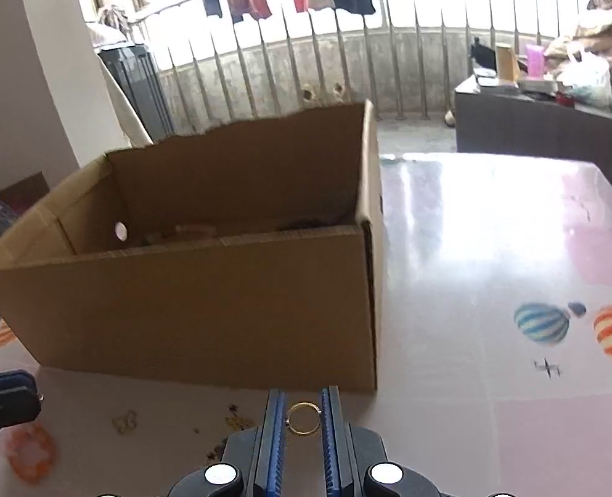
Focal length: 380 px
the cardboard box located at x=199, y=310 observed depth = 17.8 centimeters.
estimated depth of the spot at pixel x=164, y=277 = 16.6 centimeters.
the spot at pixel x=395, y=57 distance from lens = 194.2 centimeters.
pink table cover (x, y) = x=575, y=428
